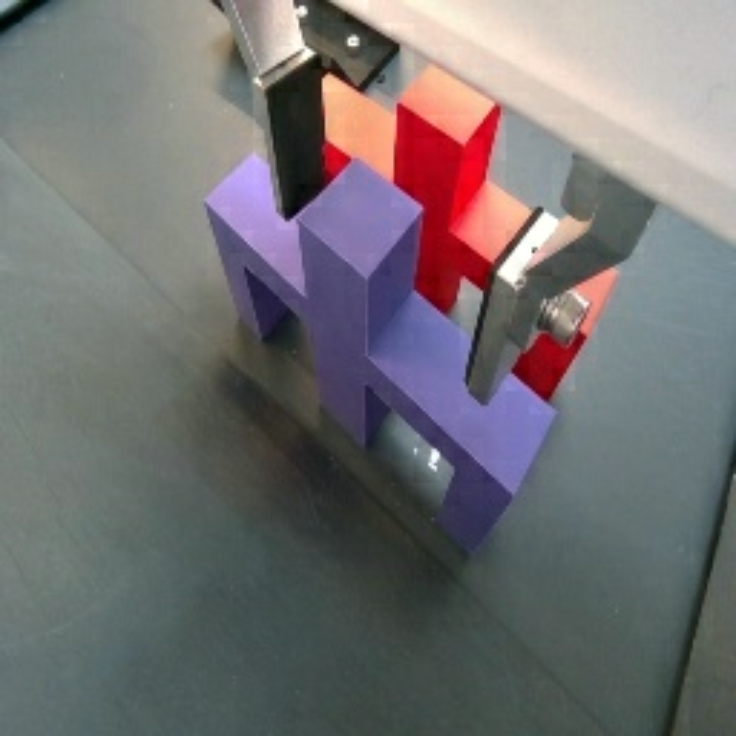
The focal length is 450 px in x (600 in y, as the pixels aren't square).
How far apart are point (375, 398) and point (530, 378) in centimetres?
7.2

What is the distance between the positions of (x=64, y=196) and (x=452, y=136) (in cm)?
26.8

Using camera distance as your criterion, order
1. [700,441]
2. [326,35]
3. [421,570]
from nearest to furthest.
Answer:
[421,570]
[700,441]
[326,35]

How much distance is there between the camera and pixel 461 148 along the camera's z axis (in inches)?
6.41

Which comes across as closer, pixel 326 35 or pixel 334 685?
pixel 334 685

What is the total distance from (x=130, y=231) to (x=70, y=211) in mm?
34

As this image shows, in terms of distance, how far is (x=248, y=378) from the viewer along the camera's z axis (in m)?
0.24

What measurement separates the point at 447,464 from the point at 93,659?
0.16 metres

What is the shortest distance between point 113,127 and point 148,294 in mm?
141

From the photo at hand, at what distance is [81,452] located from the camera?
14.7 cm

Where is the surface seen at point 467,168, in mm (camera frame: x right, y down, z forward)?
(42, -58, 174)

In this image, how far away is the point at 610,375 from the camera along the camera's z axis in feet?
0.79

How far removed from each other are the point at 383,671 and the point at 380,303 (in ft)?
0.30

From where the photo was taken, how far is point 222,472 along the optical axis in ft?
0.57

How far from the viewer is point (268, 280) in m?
0.19

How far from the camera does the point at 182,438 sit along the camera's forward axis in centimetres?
17.6

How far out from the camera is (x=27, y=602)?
107 mm

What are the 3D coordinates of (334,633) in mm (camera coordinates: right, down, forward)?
(-8, 64, 144)

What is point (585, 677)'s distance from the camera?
0.614 feet

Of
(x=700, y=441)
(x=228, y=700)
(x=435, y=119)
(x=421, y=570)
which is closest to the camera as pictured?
(x=228, y=700)

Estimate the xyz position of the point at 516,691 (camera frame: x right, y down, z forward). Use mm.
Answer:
(57, 89, 163)

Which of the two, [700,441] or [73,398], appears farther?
[700,441]

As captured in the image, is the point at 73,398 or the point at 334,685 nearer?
the point at 334,685
